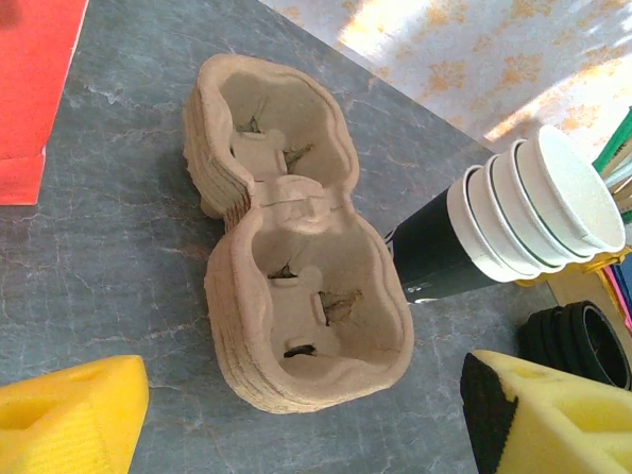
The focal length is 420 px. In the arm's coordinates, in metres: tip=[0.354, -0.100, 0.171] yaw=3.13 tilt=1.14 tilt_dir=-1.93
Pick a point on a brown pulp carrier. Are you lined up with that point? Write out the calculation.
Brown pulp carrier: pixel (302, 284)
Spot straight below the gripper: (116, 434)
Gap right in the picture ≈ 0.083 m
Gap up in the picture ≈ 0.086 m
Picture right, in the arm's axes = (cos(yaw), sin(yaw)) = (cos(3.13), sin(3.13)) = (-1.000, 0.012)
Picture up, in the arm's axes = (-sin(yaw), cos(yaw)) = (-0.012, -1.000)
Move = gap right × picture right + gap up × picture up = 0.083 × (-1.000, 0.012) + 0.086 × (-0.012, -1.000) = (-0.084, -0.085) m
Goal = tip + move = (0.354, -0.100) + (-0.084, -0.085) = (0.270, -0.185) m
Distance to move = √((-0.084)² + (-0.085)²) = 0.120 m
Lined up (within 0.02 m)? 0.120 ≥ 0.02, so no
